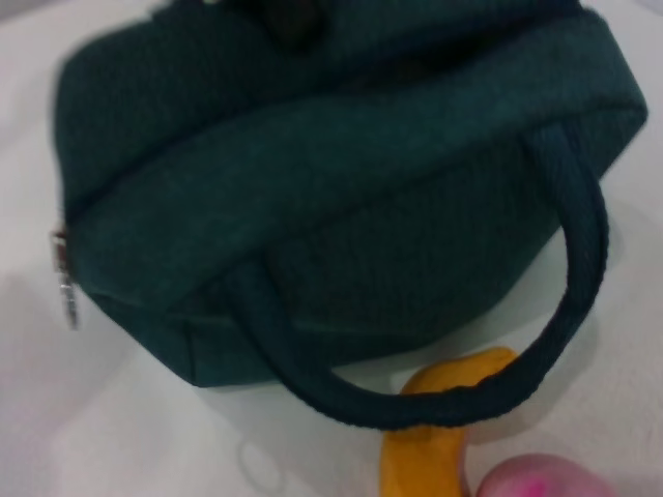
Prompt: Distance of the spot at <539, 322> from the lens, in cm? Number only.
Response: 36.3

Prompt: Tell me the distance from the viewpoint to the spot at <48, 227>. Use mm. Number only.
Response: 439

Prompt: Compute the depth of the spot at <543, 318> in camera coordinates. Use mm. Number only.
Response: 364

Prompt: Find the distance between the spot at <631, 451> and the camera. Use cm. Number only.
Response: 31.4

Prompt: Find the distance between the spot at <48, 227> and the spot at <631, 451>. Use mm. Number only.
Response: 386

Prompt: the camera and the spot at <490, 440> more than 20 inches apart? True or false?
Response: false

